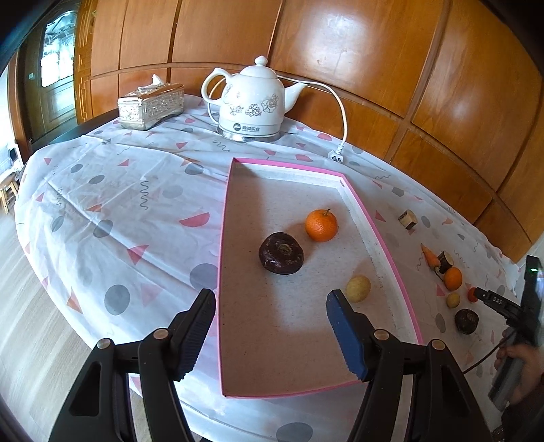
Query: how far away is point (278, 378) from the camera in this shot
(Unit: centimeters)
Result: The camera is 14.0 centimeters from point (278, 378).
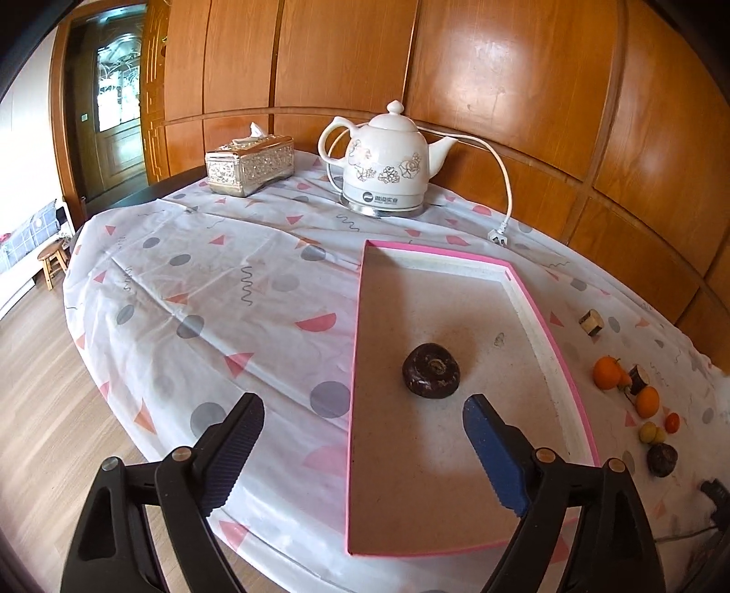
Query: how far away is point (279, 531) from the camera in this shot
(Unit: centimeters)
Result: The camera is 13.1 centimeters from point (279, 531).
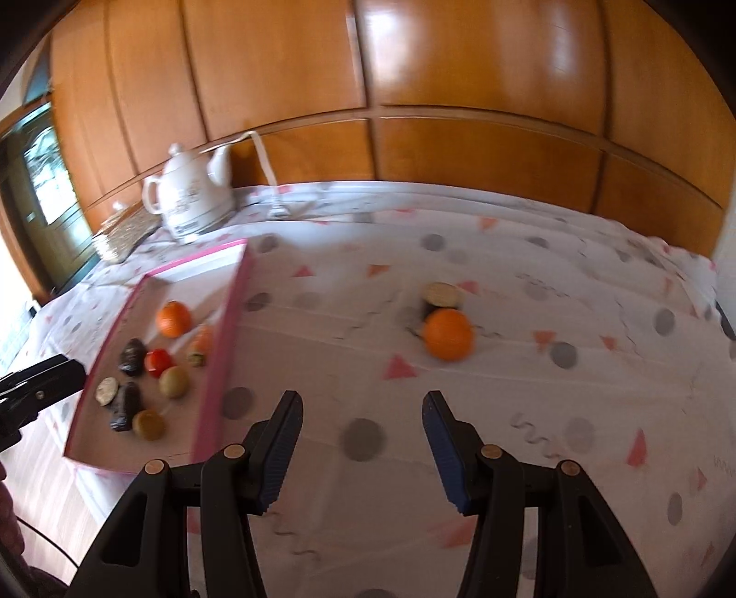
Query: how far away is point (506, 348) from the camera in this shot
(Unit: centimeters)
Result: The camera is 22.0 centimeters from point (506, 348).
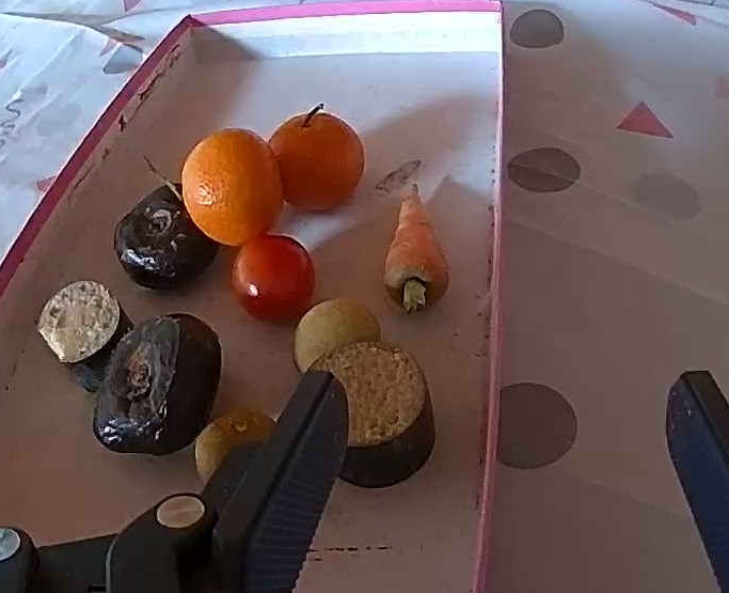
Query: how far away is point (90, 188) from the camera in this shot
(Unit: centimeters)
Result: The camera is 28.5 centimeters from point (90, 188).
